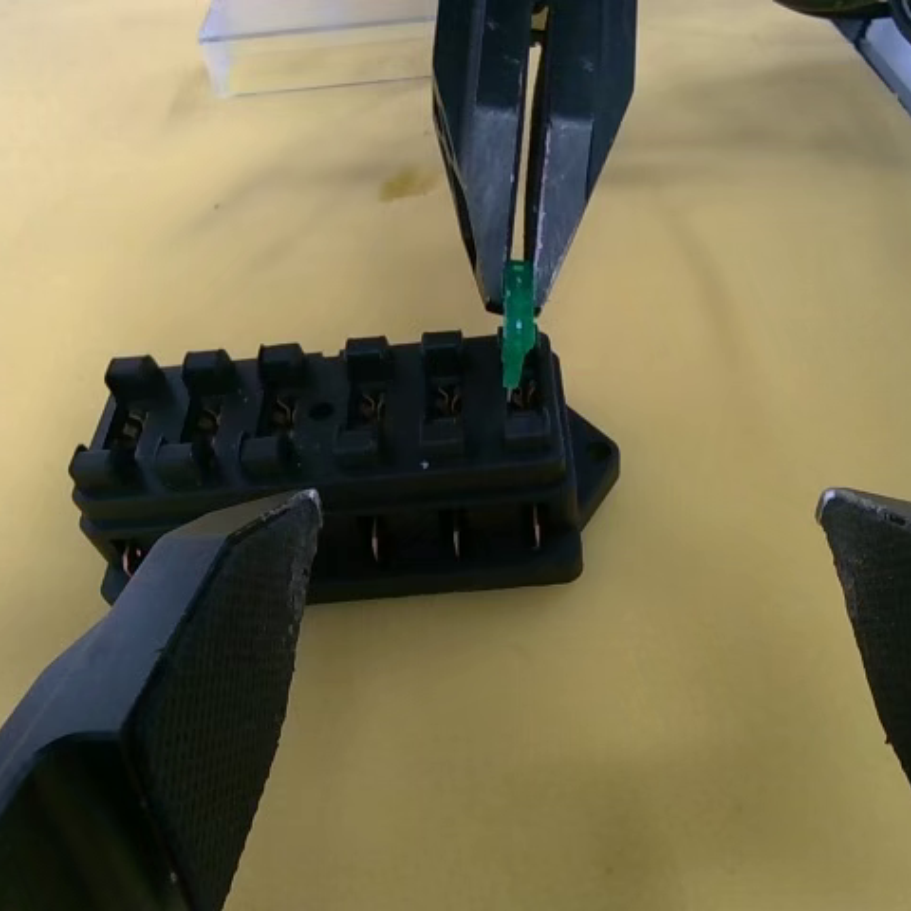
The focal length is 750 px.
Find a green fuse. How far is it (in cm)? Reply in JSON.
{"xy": [515, 338], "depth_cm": 13.3}
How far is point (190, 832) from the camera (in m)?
0.064
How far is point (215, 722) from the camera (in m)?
0.069
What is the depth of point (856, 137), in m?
0.250
